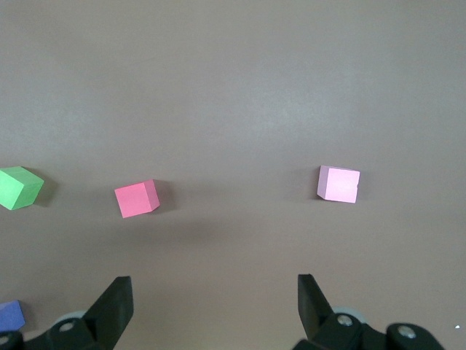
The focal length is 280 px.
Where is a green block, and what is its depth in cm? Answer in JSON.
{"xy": [20, 186], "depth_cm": 54.5}
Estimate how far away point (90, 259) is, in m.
0.628
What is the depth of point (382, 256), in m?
0.612
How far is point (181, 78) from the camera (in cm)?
57.5
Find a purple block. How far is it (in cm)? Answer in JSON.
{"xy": [338, 182], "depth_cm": 53.5}
